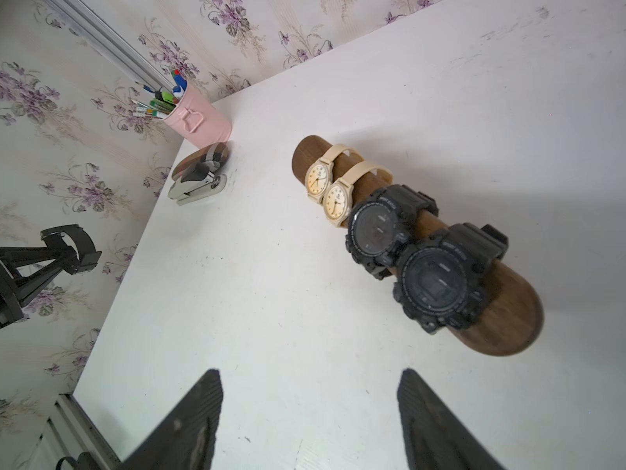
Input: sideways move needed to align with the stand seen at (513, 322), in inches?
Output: 4.4 to the right
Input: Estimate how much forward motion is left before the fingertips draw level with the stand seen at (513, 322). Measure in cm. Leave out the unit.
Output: 4.7
